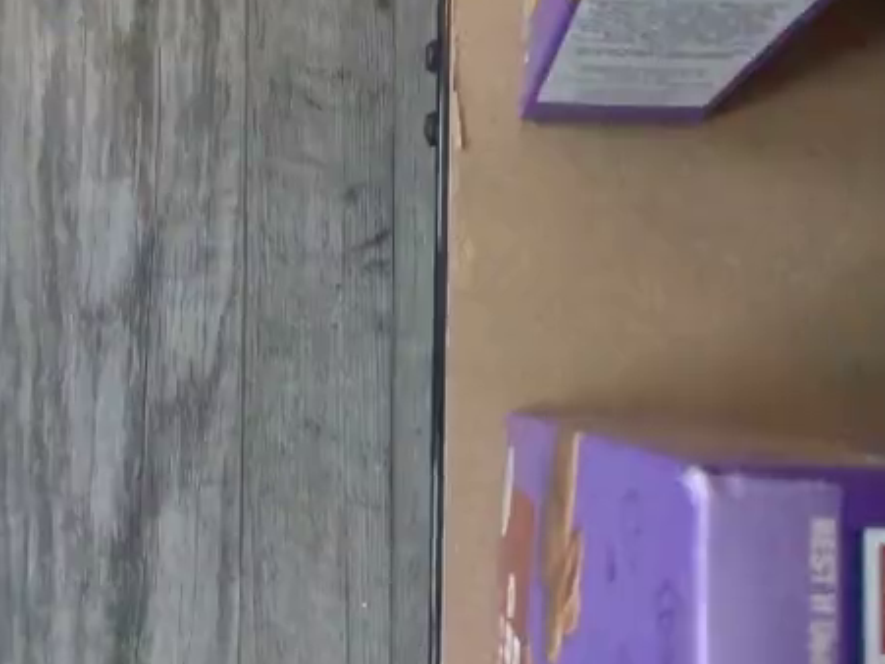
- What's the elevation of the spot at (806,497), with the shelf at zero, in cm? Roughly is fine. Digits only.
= 20
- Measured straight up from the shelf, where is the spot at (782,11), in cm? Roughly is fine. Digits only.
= 9
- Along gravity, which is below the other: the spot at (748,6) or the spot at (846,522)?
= spot at (748,6)
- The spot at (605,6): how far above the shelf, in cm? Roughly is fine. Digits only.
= 10
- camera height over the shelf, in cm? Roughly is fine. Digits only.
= 31
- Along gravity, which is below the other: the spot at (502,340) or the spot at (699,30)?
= spot at (502,340)
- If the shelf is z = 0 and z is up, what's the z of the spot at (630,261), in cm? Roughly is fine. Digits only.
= 0
